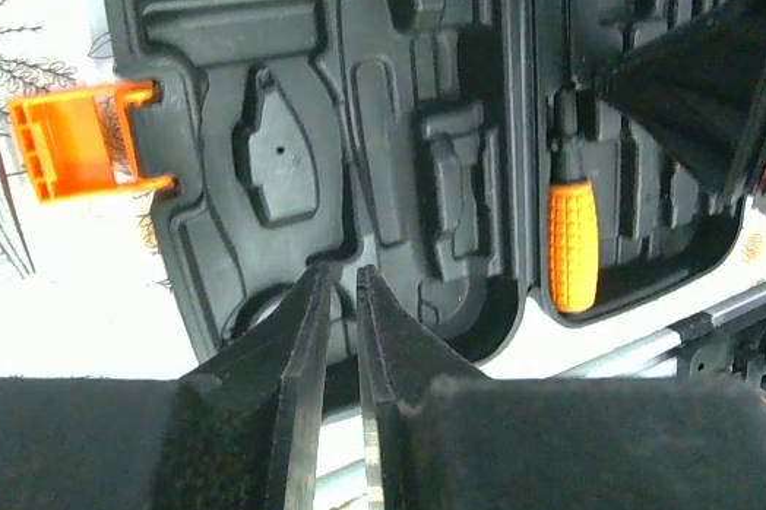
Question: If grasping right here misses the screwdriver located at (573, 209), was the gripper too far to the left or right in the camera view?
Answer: Left

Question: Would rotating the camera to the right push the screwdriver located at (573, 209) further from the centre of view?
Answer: No

